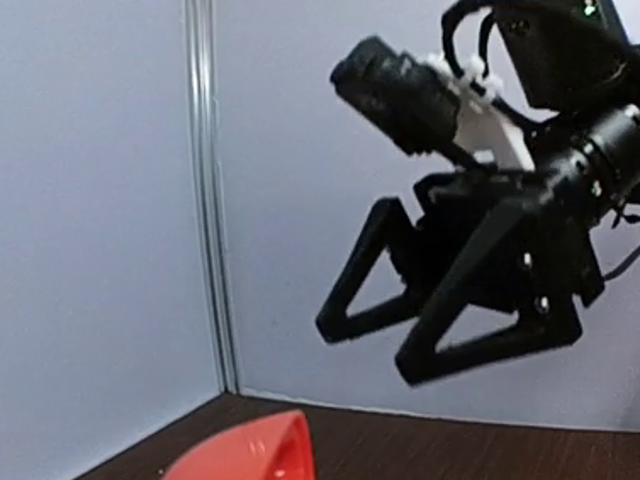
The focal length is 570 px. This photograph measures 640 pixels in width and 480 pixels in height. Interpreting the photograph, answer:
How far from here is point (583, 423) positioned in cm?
72.8

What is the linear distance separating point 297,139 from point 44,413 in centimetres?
55.0

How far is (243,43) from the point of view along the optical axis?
92.9 centimetres

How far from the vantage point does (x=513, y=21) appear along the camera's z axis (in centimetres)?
25.7

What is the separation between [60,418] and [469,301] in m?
0.655

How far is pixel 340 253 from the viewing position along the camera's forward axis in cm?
88.4

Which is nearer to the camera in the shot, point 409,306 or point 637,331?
point 409,306

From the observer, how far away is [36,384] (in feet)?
2.168

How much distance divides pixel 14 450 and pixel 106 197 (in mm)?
371

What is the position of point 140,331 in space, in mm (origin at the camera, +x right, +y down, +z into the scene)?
(-276, 136, 837)

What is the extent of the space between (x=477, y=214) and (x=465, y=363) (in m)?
0.064

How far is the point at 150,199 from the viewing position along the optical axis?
872 millimetres

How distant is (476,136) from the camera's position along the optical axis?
240 mm

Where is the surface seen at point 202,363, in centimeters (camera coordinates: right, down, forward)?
(-20.5, 21.2, 96.2)

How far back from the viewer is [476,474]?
601 mm

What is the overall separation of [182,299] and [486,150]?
2.496ft

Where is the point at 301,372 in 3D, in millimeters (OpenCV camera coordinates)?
(-33, 222, 943)

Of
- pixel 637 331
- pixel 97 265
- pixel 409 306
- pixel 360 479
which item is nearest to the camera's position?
pixel 409 306

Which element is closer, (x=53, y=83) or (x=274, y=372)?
(x=53, y=83)

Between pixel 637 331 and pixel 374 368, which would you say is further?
pixel 374 368

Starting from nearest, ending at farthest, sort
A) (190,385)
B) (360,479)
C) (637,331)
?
(360,479)
(637,331)
(190,385)

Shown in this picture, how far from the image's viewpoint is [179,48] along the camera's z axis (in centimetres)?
93.2

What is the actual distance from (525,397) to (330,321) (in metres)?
0.599
